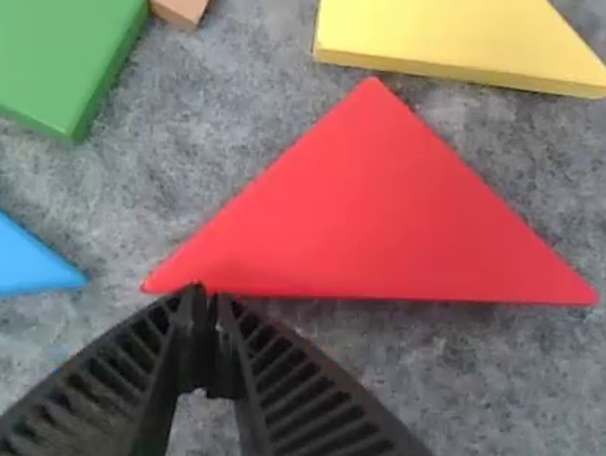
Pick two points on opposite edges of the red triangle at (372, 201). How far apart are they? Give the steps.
Actual span ≈ 4.7 cm
Opposite edges: (370, 299), (376, 78)
Apparent span = √((376 - 370)² + (299 - 78)²) = 221 px
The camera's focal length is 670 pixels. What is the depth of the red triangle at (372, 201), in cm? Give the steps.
Depth = focal length · actual span / apparent span = 670 · 4.7 / 221 = 14.2 cm
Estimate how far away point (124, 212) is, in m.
0.142
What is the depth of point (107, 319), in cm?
13.8
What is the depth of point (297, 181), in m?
0.138
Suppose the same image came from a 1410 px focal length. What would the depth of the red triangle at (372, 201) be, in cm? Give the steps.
Depth = focal length · actual span / apparent span = 1410 · 4.7 / 221 = 30.0 cm
